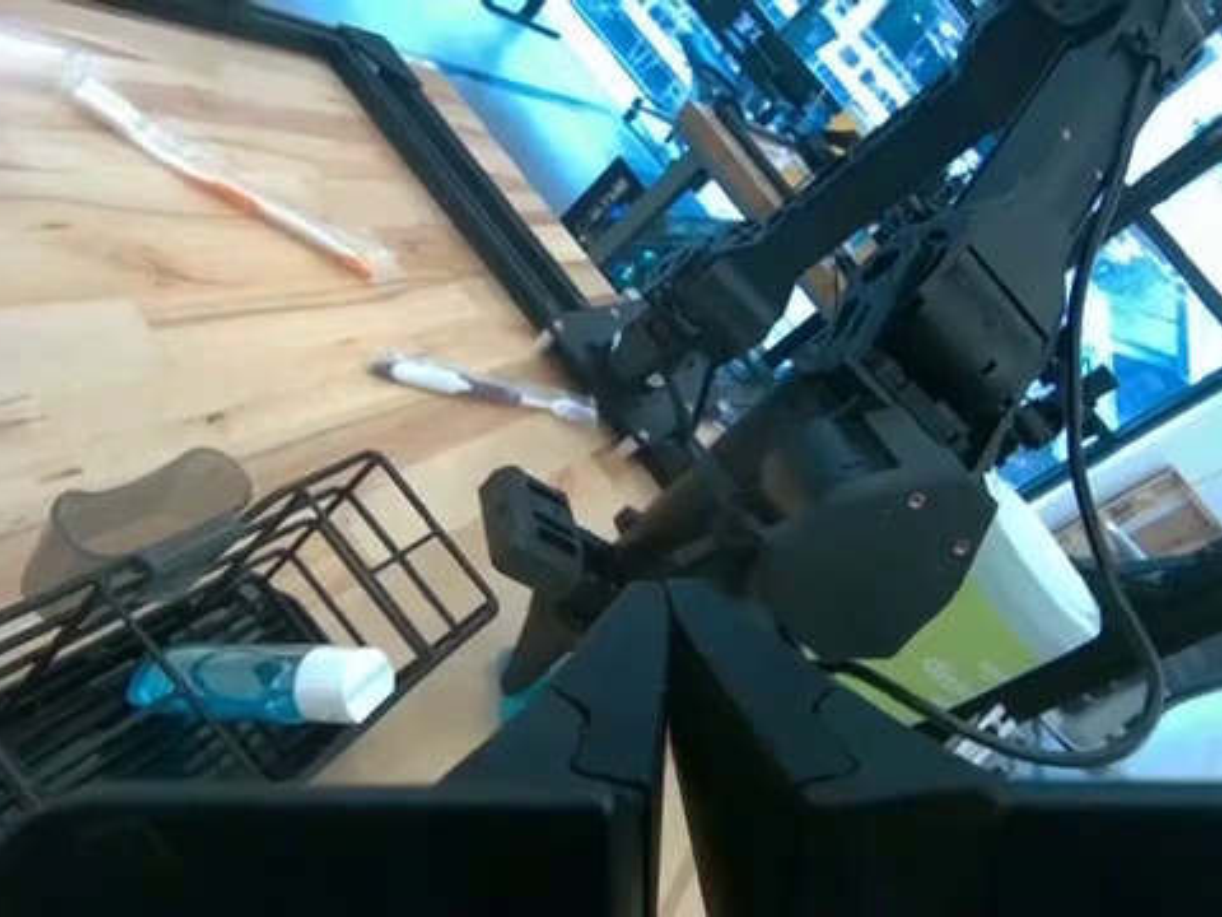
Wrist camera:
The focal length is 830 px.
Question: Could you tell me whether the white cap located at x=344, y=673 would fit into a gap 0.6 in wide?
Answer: no

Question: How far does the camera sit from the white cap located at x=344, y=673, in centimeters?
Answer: 24.3 cm

